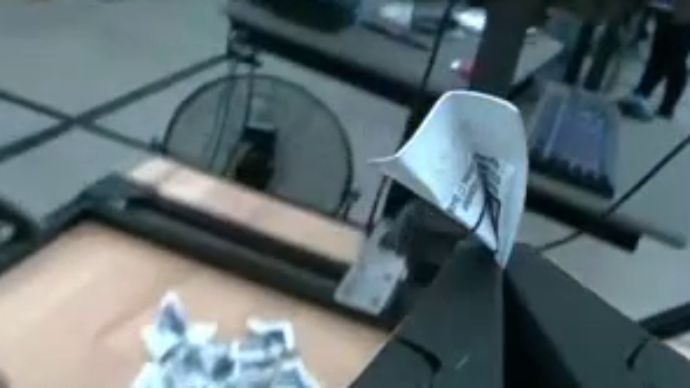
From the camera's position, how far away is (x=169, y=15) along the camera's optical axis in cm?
443.7

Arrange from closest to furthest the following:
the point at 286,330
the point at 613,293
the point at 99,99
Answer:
the point at 286,330 → the point at 613,293 → the point at 99,99

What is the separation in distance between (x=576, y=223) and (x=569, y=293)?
97.3cm

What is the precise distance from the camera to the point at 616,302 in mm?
2628

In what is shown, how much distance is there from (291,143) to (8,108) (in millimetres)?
1356

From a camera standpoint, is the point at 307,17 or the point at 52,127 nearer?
the point at 307,17

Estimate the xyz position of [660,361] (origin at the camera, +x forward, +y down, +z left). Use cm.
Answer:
(6.8, 1.5, -2.9)

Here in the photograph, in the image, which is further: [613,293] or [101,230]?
[613,293]

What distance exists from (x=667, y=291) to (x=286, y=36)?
215.7cm

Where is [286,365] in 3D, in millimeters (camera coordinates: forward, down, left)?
(696, 152, 50)

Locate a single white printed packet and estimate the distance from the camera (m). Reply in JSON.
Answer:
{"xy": [464, 176], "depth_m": 0.109}

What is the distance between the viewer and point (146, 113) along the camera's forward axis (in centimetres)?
320.6

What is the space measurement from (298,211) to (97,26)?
337.4 cm

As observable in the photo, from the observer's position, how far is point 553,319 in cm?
7.9

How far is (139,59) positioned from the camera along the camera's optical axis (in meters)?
3.72

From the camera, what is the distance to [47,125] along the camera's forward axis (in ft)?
9.61

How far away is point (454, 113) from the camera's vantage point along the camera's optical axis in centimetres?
11.1

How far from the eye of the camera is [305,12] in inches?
47.04
